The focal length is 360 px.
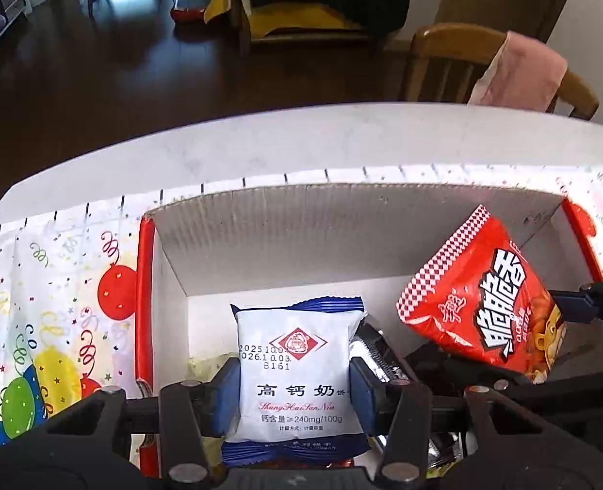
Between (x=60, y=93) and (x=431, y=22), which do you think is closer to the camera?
(x=60, y=93)

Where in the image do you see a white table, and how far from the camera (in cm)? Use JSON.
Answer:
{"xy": [299, 140], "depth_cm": 35.9}

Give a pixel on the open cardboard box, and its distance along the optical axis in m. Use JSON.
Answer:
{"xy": [251, 228], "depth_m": 0.209}

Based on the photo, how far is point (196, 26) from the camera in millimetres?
1937

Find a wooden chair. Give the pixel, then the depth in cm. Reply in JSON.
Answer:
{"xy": [459, 63], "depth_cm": 60.4}

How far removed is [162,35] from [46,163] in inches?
44.73

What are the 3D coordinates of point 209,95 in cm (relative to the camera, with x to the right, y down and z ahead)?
(-41.6, -69.2, 153.6)

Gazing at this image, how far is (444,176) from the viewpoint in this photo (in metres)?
0.350

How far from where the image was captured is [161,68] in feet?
5.459

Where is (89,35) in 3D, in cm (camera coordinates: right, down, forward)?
(-148.6, -154.4, 195.2)

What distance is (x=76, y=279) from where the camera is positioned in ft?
0.869

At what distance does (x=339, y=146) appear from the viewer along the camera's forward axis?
359mm

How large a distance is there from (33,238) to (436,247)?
1.133ft

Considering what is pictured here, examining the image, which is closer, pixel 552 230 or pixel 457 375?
pixel 457 375

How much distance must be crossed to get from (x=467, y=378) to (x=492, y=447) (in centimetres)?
11.0

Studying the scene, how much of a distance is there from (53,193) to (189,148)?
154 millimetres

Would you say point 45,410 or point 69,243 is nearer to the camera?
point 45,410

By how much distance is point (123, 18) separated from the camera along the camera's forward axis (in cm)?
208.4

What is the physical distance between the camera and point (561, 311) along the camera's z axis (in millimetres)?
176

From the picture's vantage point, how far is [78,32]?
6.597 ft

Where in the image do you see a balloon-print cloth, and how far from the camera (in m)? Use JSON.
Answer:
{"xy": [47, 305], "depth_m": 0.244}
